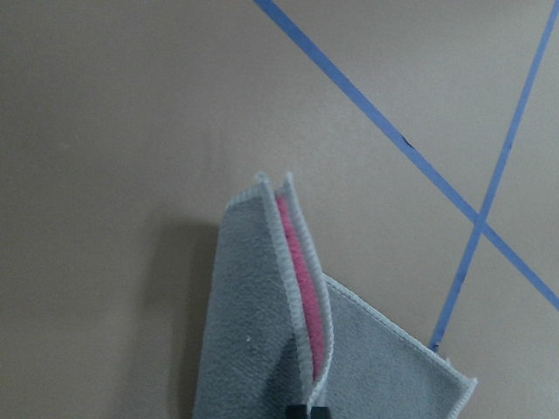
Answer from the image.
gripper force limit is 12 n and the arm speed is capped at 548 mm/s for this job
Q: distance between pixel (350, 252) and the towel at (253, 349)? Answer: 101 mm.
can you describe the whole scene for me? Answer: a folded grey cloth with a strip of pink showing in its fold sits near the bottom of the view. it's on a plain greyish-beige surface with blue lines that cross on the right. the left side is more shaded and mostly empty.
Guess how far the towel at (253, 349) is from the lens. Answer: 179 mm.
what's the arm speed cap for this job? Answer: the arm speed is capped at 548 mm/s.
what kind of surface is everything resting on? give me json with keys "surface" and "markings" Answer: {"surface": "flat, plain, greyish-beige", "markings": "crossing blue lines"}
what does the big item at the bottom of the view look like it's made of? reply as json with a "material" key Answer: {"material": "fabric"}
